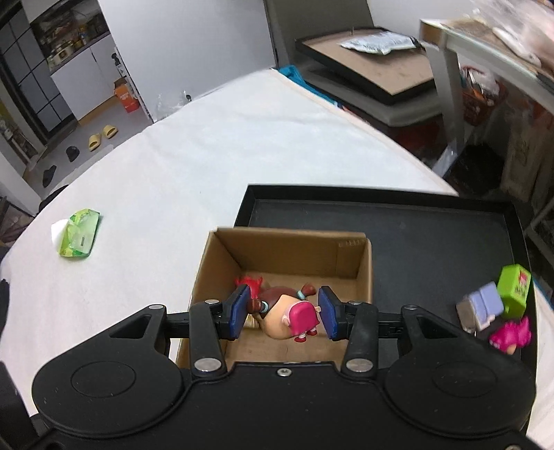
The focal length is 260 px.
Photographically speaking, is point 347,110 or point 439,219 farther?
point 347,110

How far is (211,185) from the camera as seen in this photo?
1.377 feet

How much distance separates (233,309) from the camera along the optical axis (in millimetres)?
103

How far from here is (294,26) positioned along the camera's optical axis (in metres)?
0.61

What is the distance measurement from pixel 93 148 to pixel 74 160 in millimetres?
239

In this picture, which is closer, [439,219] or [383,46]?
[439,219]

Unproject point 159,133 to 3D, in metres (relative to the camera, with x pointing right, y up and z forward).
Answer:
(-0.309, 0.233, 0.554)

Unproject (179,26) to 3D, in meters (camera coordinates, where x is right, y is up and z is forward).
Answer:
(-0.581, 1.113, 1.013)

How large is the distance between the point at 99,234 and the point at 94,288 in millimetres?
119

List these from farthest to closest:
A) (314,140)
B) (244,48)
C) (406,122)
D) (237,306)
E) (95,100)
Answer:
(95,100)
(244,48)
(406,122)
(314,140)
(237,306)

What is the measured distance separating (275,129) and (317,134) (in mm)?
86

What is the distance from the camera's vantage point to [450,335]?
0.219ft

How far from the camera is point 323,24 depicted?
2.102ft

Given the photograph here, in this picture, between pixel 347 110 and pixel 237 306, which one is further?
pixel 347 110

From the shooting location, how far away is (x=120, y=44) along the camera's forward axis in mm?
903

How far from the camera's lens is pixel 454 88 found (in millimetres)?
334

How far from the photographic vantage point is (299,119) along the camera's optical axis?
479 mm

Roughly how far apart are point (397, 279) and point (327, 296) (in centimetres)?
20.9

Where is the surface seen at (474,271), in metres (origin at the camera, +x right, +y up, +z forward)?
(0.247, -0.056, 0.268)

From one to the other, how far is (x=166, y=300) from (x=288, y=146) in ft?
1.06

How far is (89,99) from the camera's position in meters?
1.75

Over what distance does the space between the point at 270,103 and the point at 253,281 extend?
41.8 cm

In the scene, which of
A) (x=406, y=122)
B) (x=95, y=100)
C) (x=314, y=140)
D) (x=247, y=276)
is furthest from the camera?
(x=95, y=100)
